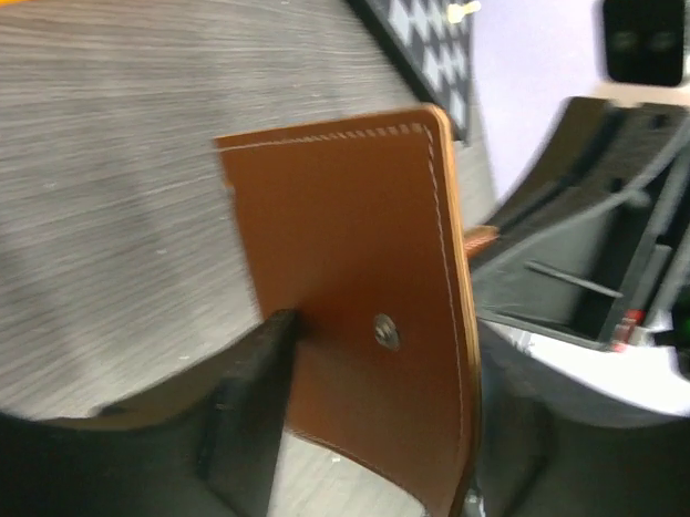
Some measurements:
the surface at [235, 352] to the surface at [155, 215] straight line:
15.2 cm.
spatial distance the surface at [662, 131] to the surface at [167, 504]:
19.8 cm.
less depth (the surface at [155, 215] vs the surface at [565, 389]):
The surface at [565, 389].
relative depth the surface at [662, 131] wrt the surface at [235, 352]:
6.6 cm.
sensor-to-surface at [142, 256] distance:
22.9 cm.
